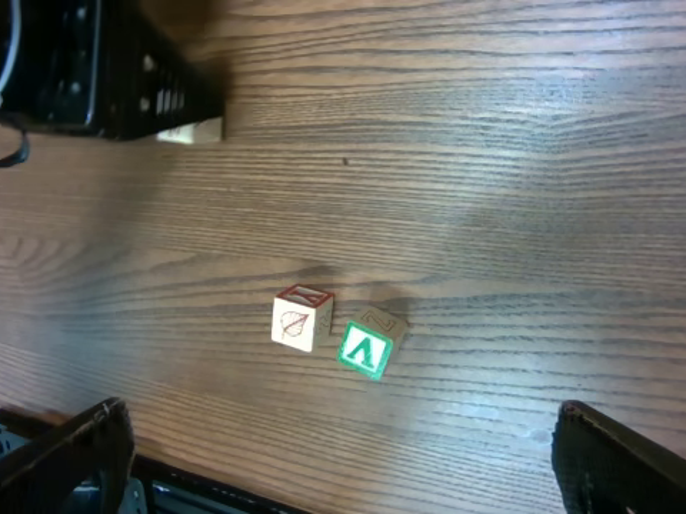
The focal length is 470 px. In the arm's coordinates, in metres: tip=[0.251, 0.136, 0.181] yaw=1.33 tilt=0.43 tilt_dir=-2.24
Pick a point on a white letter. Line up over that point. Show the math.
White letter: pixel (366, 350)
Going straight down, the gripper lands at: (470, 239)
Gap right in the picture ≈ -0.052 m
Gap up in the picture ≈ -0.066 m
Picture right, in the arm's axes = (cos(yaw), sin(yaw)) = (cos(1.33), sin(1.33)) = (0.238, 0.971)
Picture up, in the arm's axes = (-sin(yaw), cos(yaw)) = (-0.971, 0.238)
Move = gap right * picture right + gap up * picture up = -0.052 * (0.238, 0.971) + (-0.066) * (-0.971, 0.238) = (0.052, -0.066) m
Target = tip + move = (0.251, 0.136) + (0.052, -0.066) = (0.303, 0.070) m
Distance to move = sqrt(0.052^2 + (-0.066)^2) = 0.084 m
Lined up to begin with (within 0.02 m)? 0.084 >= 0.02, so no
